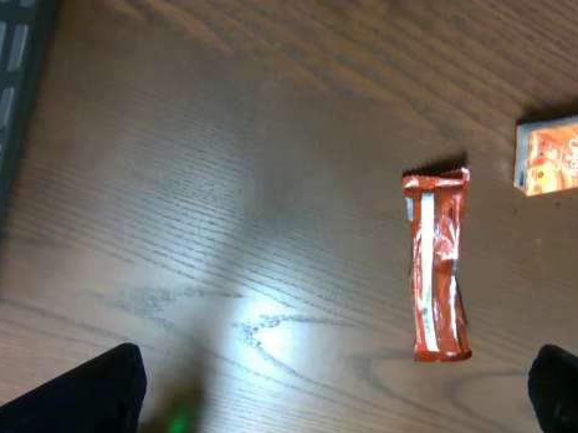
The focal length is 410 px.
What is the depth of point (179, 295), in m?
0.340
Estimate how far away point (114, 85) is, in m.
0.280
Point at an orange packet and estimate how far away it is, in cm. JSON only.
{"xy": [569, 147], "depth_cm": 29.6}
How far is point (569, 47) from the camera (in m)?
0.302
